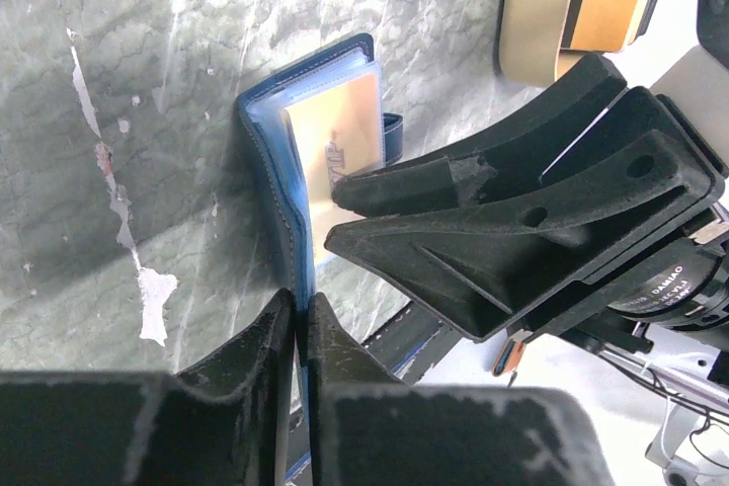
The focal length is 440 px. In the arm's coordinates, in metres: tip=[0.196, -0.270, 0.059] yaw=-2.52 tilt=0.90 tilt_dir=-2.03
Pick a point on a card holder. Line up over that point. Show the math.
Card holder: pixel (320, 73)
Where the gripper would land: (208, 243)
Gap right in the picture ~ 0.059 m
Gap up in the picture ~ 0.062 m
Picture right, in the arm's axes = (cos(yaw), sin(yaw)) = (cos(-2.52), sin(-2.52)) = (-0.813, -0.582)
Picture up, in the arm's axes = (-sin(yaw), cos(yaw)) = (0.582, -0.813)
Move = gap right * picture right + gap up * picture up = 0.059 * (-0.813, -0.582) + 0.062 * (0.582, -0.813) = (-0.012, -0.085) m
Goal = tip + move = (0.196, -0.270) + (-0.012, -0.085) = (0.184, -0.355) m
Distance to move = sqrt((-0.012)**2 + (-0.085)**2) = 0.086 m
Lined up to begin with (within 0.02 m)? 0.086 >= 0.02, so no
